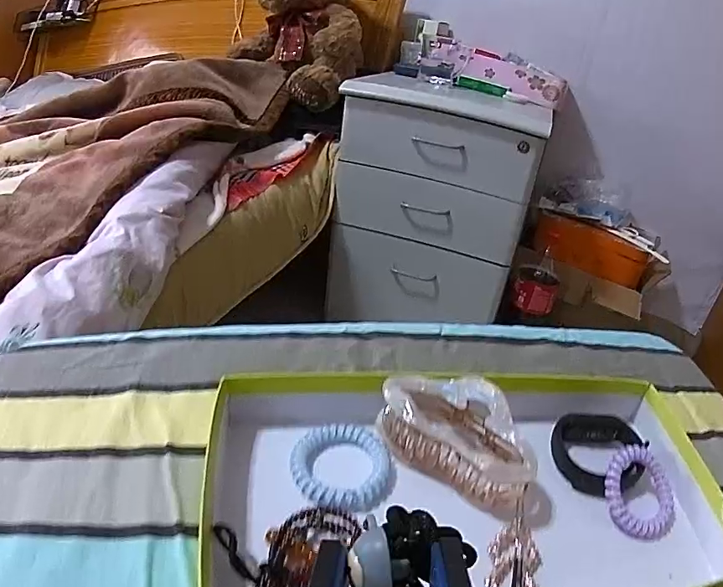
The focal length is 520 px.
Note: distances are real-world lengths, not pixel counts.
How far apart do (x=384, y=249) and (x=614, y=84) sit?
76.8 cm

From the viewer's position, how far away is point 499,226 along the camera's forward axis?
0.982 metres

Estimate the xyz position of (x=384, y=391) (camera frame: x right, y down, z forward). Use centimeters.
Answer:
(1.2, 5.0, 26.1)

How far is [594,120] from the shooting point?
4.007ft

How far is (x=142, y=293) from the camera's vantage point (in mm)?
587

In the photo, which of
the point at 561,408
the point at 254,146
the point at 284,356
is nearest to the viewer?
the point at 561,408

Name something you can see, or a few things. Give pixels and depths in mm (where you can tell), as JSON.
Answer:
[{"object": "blue coil tie", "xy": [342, 464]}, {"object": "clear hair clip", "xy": [449, 433]}, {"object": "black tuft", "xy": [414, 534], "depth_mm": 108}, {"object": "striped counter", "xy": [59, 567], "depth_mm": 187}, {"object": "green tray", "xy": [590, 558], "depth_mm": 220}, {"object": "purple coil tie", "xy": [639, 493]}]

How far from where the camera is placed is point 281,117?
3.494ft

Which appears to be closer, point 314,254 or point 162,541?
point 162,541

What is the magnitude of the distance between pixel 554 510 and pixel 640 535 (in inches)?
2.14

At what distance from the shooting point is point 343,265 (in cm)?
114.1

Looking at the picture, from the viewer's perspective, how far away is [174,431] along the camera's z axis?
26.9 cm

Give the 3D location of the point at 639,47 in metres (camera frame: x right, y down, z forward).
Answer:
(0.687, -0.691, 1.098)

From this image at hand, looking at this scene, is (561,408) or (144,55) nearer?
(561,408)

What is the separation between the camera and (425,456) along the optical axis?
0.824 feet

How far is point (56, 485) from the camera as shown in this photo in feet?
0.746

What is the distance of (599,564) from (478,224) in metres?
0.834

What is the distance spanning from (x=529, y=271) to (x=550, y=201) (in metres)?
0.257
